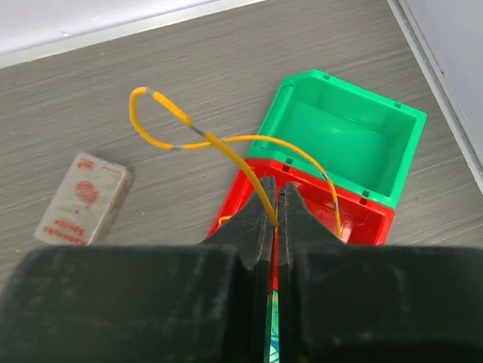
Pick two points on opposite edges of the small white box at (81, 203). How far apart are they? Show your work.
Real span ≈ 7.4 cm
Opposite edges: (57, 191), (113, 219)
Span in pixels = √((113 - 57)² + (219 - 191)²) = 63 px
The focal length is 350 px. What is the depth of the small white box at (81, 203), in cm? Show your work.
Distance from the camera = focal length × real span / span in pixels = 350 × 7.4 / 63 = 41.1 cm
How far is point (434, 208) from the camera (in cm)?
44.8
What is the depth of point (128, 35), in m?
0.521
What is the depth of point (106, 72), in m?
0.501
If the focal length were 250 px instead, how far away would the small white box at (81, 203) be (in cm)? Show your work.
Distance from the camera = focal length × real span / span in pixels = 250 × 7.4 / 63 = 29.4 cm
